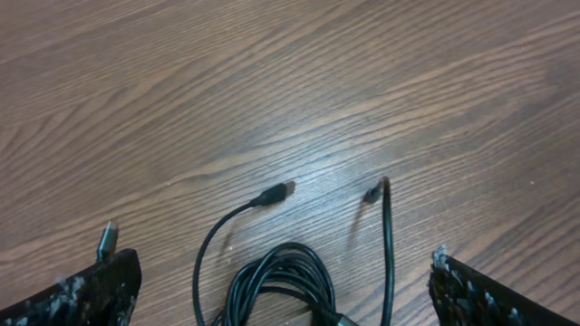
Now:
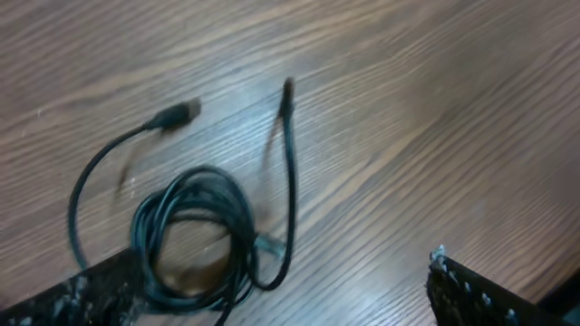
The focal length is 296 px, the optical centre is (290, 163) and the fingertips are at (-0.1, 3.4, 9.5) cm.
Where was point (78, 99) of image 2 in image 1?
[197, 175]
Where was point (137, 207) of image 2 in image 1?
[232, 273]
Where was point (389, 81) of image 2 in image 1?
[475, 171]
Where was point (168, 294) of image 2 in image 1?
out of view
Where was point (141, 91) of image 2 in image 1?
[246, 171]
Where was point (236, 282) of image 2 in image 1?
out of view
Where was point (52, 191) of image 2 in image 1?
[169, 250]
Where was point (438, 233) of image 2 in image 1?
out of view
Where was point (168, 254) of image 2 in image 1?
[253, 322]
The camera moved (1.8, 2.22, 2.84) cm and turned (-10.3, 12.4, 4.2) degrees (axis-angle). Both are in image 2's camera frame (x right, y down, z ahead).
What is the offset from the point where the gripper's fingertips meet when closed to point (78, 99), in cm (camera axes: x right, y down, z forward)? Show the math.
Same point in image 1: (197, 175)
Lens distortion: too large to triangulate
Estimated depth ≈ 23.3 cm
Right of the camera ≈ -17.0 cm
Down from the camera ≈ -5.1 cm
Offset = (right, down, depth) − fingertips = (-17.0, -5.1, 23.3) − (-0.1, 3.4, 9.5) = (-16.9, -8.5, 13.8) cm
Between the fingers? no
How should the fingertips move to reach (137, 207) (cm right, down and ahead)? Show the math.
Same point in image 1: (232, 273)
Lens distortion: small
Corrected for the turn = (232, 273) rotated by (10.3, -12.4, -4.2) degrees = (173, 227)
Parallax in x = 173 − 137 = 36 px
Pixels from centre = 173 − 290 = -117 px
Depth = (focal length × move right − pixels from centre × move ahead) ÷ parallax = (296 × 1.8 − (-117) × 2.84) ÷ 36 = (532.8 − (-332.28)) ÷ 36 = 865.08 ÷ 36 = 24.0 cm
Right of the camera ≈ -12.6 cm
Down from the camera ≈ 3.6 cm
Offset = (right, down, depth) − fingertips = (-12.6, 3.6, 24.0) − (-0.1, 3.4, 9.5) = (-12.5, 0.2, 14.5) cm
Between the fingers? no
